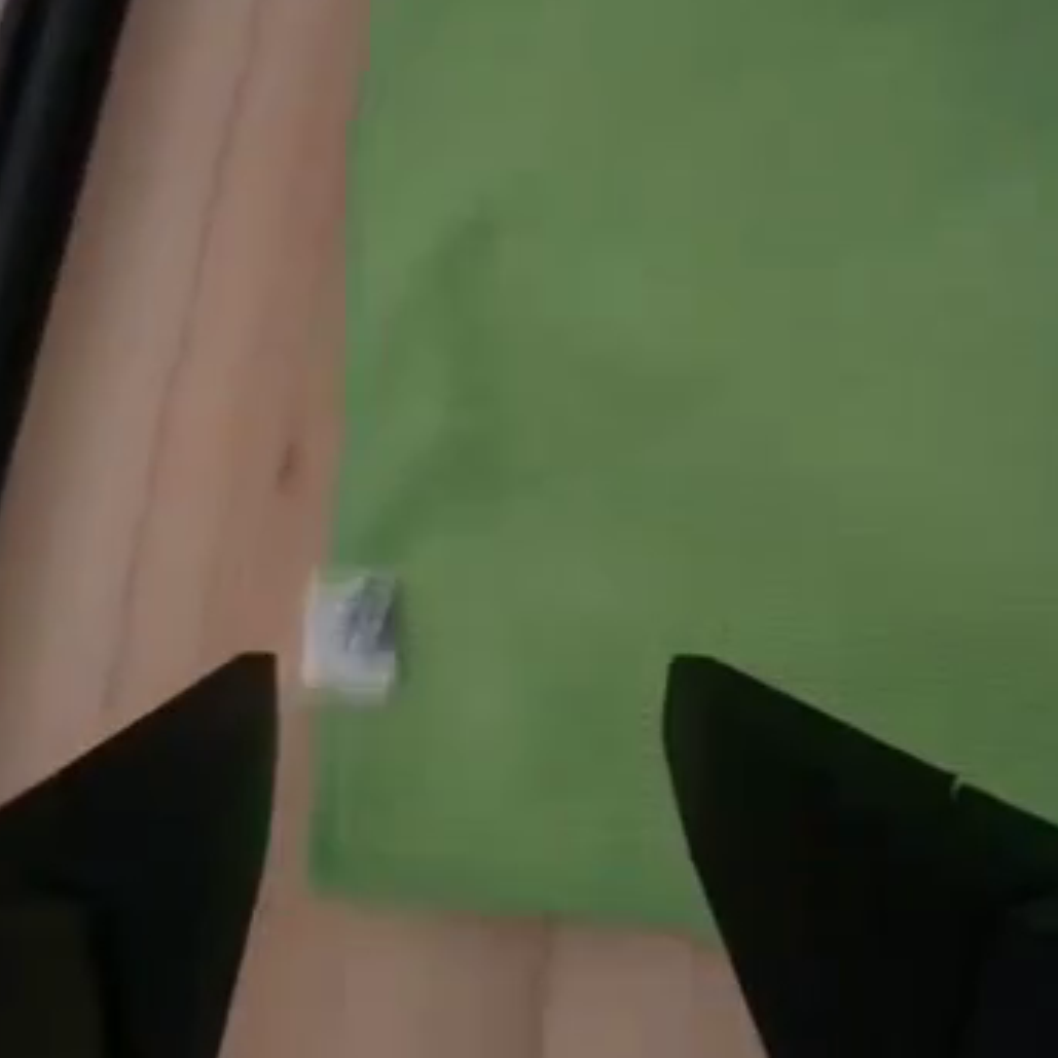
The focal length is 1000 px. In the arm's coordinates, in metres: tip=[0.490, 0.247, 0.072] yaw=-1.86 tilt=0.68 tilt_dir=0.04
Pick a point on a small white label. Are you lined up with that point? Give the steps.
Small white label: pixel (353, 633)
Where the gripper would land, going straight down: (563, 757)
Error right in the image ~ -0.038 m
Error up in the image ~ 0.024 m
Image right, in the arm's axes = (cos(yaw), sin(yaw)) = (cos(-1.86), sin(-1.86)) = (-0.285, -0.958)
Image up, in the arm's axes = (-sin(yaw), cos(yaw)) = (0.958, -0.285)
Move = error right * image right + error up * image up = -0.038 * (-0.285, -0.958) + 0.024 * (0.958, -0.285) = (0.034, 0.030) m
New position = tip + move = (0.490, 0.247) + (0.034, 0.030) = (0.524, 0.277) m
Distance to move = sqrt(0.034**2 + 0.030**2) = 0.045 m
Lined up (within 0.02 m)? 0.045 >= 0.02, so no
